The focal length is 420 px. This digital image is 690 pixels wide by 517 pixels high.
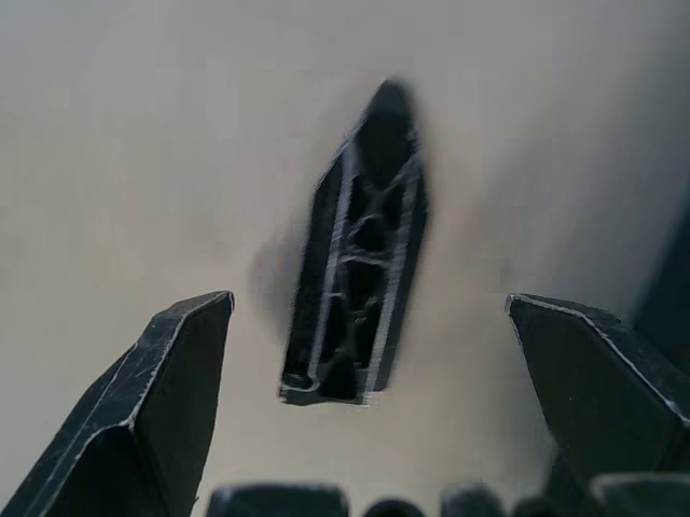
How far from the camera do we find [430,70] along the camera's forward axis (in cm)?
9.2

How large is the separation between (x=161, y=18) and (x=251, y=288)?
65 millimetres

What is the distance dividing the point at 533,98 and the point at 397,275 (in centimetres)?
4.9

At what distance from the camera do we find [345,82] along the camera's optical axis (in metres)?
0.09

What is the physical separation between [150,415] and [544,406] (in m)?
0.08

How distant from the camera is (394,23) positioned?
0.09m

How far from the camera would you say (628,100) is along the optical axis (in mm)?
92

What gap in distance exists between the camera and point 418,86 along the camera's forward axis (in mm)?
93

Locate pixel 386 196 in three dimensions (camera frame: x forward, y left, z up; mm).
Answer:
(96, -8, 14)

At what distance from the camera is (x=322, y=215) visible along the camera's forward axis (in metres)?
0.10

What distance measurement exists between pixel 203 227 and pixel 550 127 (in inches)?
3.36

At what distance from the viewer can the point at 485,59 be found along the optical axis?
0.09 m

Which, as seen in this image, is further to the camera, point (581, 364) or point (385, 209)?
point (385, 209)

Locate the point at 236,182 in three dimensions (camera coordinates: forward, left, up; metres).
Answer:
(0.103, 0.028, 0.019)

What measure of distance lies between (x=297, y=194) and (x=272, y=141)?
0.045 ft

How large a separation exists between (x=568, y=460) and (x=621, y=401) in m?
0.02

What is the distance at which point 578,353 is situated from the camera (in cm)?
7.6

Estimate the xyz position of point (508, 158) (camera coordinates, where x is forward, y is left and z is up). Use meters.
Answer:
(0.096, -0.036, 0.023)

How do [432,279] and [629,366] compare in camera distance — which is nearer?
[629,366]

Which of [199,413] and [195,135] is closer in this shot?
[199,413]

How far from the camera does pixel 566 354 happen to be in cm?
8.0
